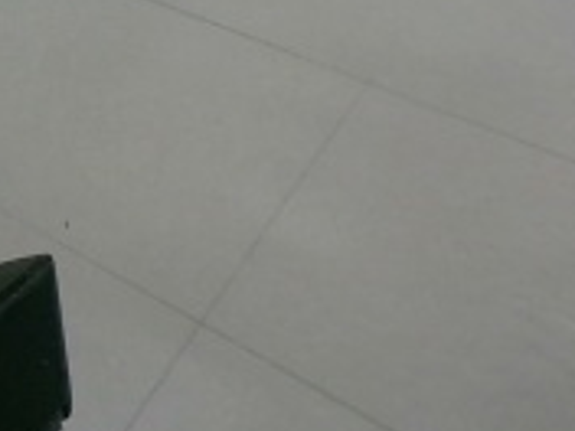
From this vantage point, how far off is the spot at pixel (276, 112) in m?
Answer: 0.229 meters
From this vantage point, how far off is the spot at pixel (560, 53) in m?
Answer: 0.220 meters
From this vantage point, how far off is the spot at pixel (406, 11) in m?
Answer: 0.240 meters
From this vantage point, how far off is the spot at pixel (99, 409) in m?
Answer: 0.192 meters
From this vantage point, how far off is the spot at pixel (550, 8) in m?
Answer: 0.229 meters
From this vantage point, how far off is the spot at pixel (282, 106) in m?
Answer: 0.230 meters
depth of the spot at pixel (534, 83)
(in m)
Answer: 0.216 meters
